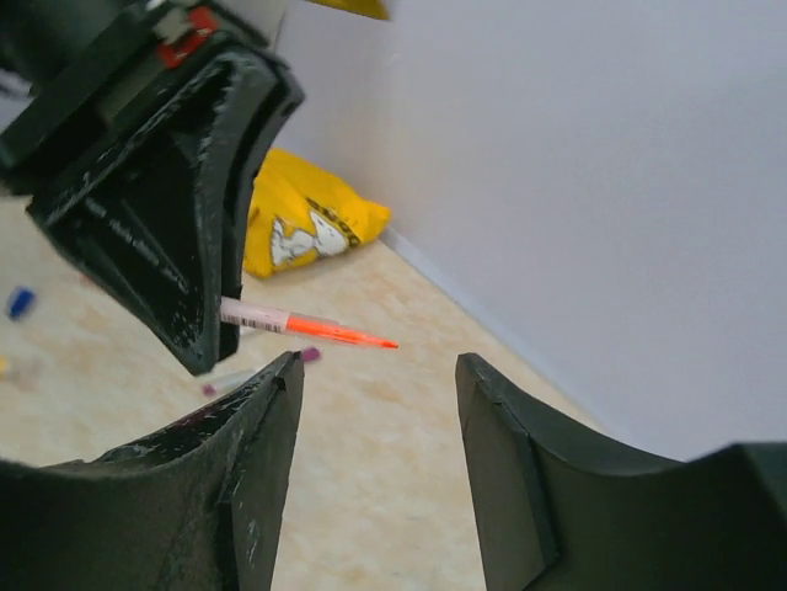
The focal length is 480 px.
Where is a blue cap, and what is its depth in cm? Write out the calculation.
Pixel: (20, 302)
Endpoints: (11, 319), (27, 288)
Apparent span = sqrt((27 - 11)^2 + (319 - 288)^2) = 35 px
Physical span ≈ 3.2 cm
Distance = focal length * physical span / apparent span = 480 * 3.2 / 35 = 43.9 cm
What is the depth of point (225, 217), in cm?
19.3
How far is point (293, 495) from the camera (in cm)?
43.3
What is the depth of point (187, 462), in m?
0.07
